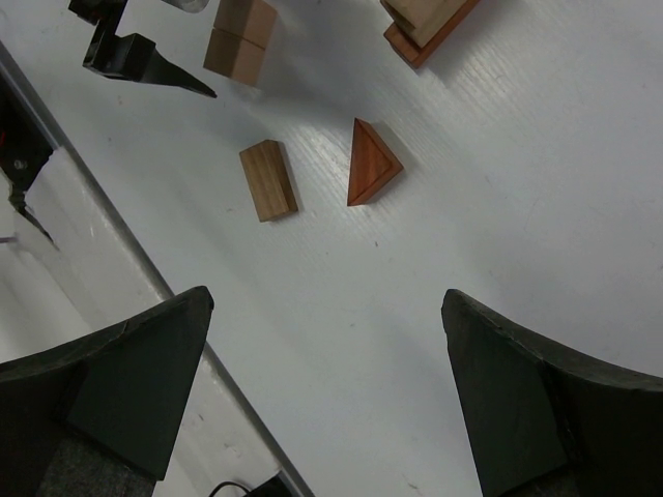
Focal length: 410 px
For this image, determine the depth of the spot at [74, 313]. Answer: It's about 0.480 m away.
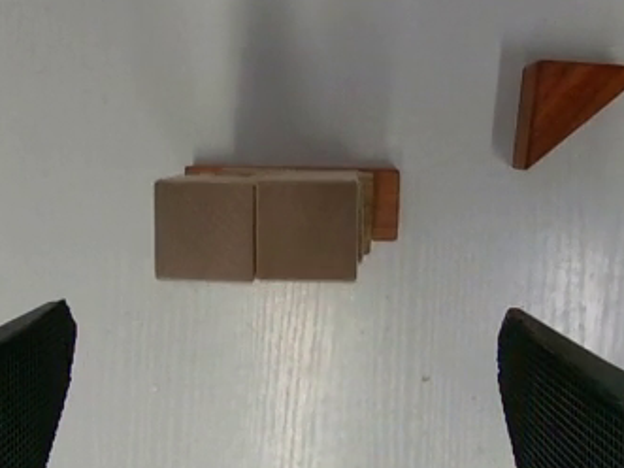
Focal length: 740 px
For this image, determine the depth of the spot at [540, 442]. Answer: It's about 0.121 m away.
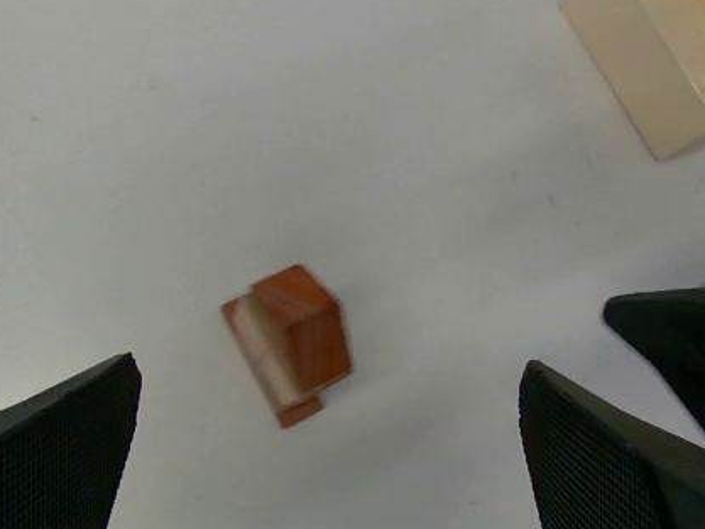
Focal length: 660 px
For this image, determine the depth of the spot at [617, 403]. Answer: It's about 0.497 m away.
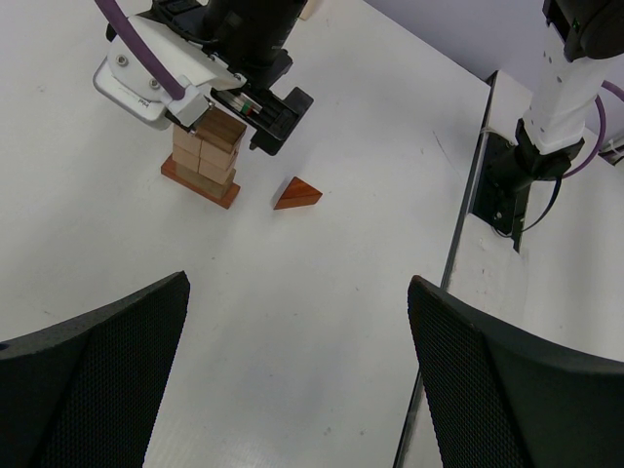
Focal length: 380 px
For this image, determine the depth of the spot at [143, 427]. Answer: It's about 0.112 m away.
